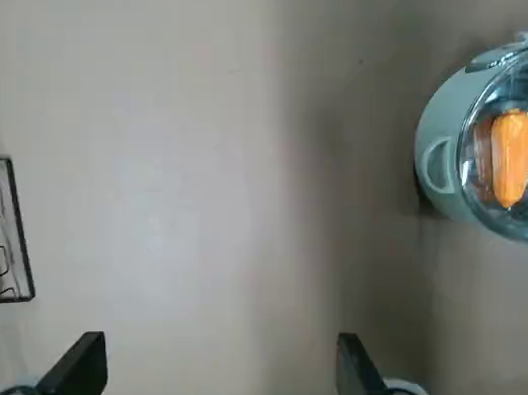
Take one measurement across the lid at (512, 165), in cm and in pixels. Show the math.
Actual size ≈ 21.7 cm
Edge pixels: (512, 57), (512, 238)
Size in the image = 238 - 57 = 181 px
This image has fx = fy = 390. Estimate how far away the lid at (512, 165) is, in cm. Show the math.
Distance from the camera = focal length × actual size / size in the image = 390 × 21.7 / 181 = 46.8 cm
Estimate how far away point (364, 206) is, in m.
0.613
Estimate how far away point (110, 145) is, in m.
0.586
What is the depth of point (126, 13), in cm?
54.9
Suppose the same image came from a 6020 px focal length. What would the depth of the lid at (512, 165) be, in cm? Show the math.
Distance from the camera = focal length × actual size / size in the image = 6020 × 21.7 / 181 = 721.7 cm
